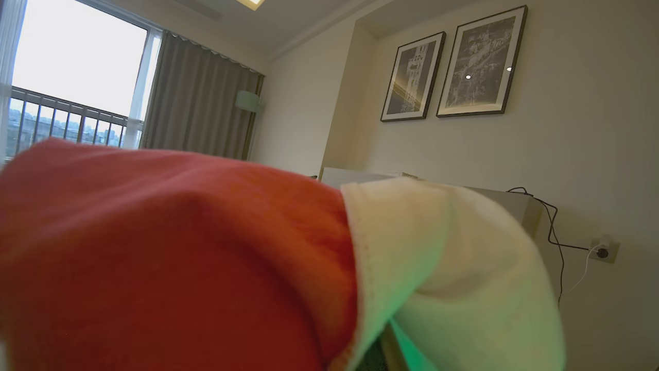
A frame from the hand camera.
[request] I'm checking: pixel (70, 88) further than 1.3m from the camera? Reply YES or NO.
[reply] YES.
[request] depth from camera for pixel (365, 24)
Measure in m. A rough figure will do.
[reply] 2.0m.
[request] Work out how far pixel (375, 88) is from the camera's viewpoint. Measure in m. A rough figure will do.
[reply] 2.1m.
